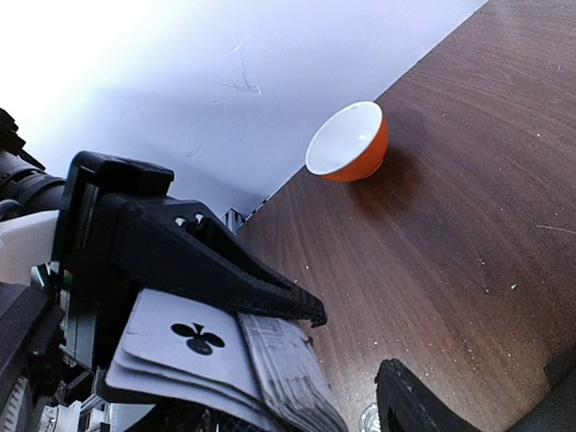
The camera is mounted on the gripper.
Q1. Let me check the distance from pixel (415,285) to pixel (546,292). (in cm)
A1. 11.6 cm

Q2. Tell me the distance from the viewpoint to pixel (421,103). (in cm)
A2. 37.4 cm

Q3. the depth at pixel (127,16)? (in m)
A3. 0.375 m

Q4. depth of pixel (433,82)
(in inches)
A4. 14.9 in

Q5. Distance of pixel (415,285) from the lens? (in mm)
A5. 251 mm

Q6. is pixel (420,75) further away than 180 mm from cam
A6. yes

